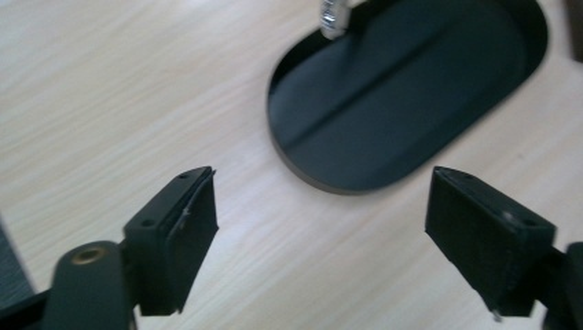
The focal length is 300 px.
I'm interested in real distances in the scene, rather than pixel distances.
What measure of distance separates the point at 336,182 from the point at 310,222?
4.2 cm

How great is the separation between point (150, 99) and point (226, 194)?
4.69 inches

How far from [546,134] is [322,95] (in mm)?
220

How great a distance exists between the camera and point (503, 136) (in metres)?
0.283

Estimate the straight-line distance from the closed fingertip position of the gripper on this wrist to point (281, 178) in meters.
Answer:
0.155

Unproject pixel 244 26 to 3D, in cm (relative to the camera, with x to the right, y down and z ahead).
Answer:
(-4.8, -14.3, 30.7)

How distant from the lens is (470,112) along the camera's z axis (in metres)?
0.287

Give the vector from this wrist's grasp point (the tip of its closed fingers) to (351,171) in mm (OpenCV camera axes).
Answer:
(44, -1, 157)

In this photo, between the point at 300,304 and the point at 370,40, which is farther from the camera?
the point at 370,40

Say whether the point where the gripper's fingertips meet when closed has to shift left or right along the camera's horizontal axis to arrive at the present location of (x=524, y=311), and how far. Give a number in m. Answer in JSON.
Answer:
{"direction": "right", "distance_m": 0.044}

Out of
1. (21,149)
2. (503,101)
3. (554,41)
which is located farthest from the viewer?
(554,41)

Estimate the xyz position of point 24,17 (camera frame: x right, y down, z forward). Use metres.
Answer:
(-0.271, -0.150, 0.302)

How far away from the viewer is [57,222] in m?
0.250

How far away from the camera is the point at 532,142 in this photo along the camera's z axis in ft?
0.928

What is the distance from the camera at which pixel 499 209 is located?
0.230 ft

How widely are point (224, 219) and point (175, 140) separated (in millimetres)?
86

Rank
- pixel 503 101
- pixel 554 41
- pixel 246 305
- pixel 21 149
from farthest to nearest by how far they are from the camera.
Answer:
pixel 554 41, pixel 503 101, pixel 21 149, pixel 246 305

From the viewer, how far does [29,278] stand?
0.783ft

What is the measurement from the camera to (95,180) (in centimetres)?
26.1

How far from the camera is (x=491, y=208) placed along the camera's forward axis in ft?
0.233

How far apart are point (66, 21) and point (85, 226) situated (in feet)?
0.701

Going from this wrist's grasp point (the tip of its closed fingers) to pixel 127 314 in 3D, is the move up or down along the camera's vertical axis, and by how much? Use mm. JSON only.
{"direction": "down", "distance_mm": 18}

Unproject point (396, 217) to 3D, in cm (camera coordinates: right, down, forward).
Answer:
(9.3, 4.7, 25.9)

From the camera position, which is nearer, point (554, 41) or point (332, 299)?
point (332, 299)

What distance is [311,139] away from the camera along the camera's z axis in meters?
0.275

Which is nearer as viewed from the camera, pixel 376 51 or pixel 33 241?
pixel 33 241

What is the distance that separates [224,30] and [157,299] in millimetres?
293
